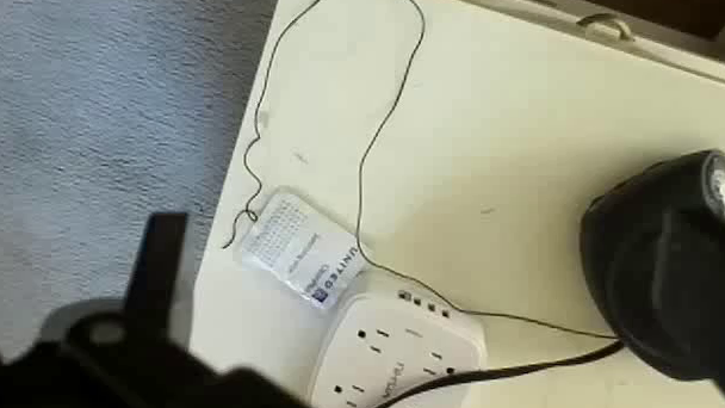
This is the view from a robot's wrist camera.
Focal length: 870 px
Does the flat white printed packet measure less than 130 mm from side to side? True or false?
true
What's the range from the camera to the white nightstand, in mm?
565 mm
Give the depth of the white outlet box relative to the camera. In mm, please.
579 mm
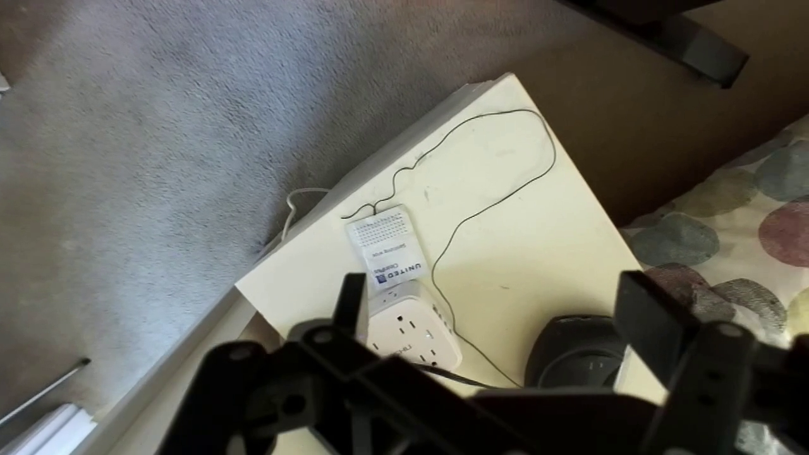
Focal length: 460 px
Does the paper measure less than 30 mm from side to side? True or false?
false
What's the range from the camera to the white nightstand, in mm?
482 mm
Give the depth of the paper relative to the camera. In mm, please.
476 mm
